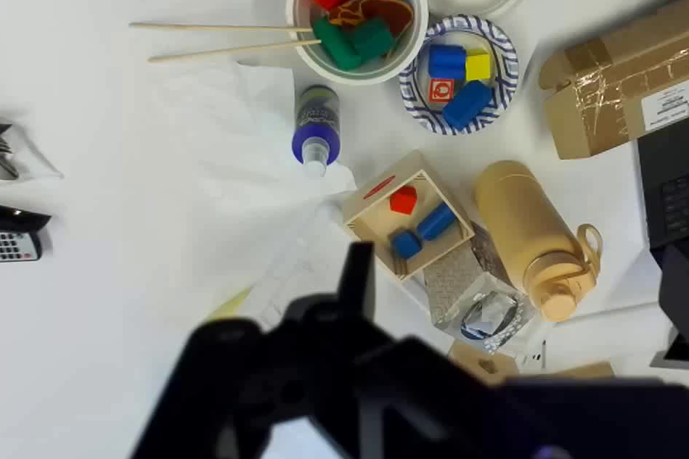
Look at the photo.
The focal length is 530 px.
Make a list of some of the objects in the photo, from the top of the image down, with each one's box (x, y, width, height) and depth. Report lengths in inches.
- blue striped paper plate: [399, 15, 121, 121]; 26.4 in
- green block: [312, 17, 50, 54]; 23.9 in
- green block: [351, 17, 43, 46]; 22.5 in
- blue block: [428, 44, 39, 36]; 25.4 in
- yellow block: [465, 49, 27, 32]; 25.7 in
- blue block: [442, 80, 50, 50]; 26.5 in
- purple glue bottle: [292, 86, 49, 91]; 21.5 in
- small wooden box: [343, 151, 132, 130]; 30.4 in
- tan water bottle: [475, 161, 128, 161]; 23.2 in
- blue block: [417, 203, 38, 38]; 30.3 in
- blue block: [391, 231, 31, 29]; 31.0 in

